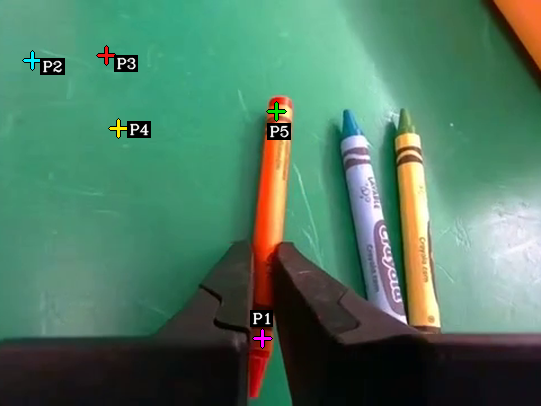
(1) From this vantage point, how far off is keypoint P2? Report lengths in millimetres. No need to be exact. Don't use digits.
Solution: Ninety-three millimetres
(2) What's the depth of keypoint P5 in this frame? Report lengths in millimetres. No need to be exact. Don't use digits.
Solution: One hundred five millimetres
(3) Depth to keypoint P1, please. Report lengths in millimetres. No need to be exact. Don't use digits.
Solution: Eighty-five millimetres
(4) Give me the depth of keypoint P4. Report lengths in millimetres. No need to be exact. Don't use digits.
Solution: Ninety-four millimetres
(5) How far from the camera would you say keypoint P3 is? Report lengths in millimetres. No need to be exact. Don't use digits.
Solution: Ninety-nine millimetres
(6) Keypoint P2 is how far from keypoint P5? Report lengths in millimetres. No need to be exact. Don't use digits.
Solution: Sixty-nine millimetres
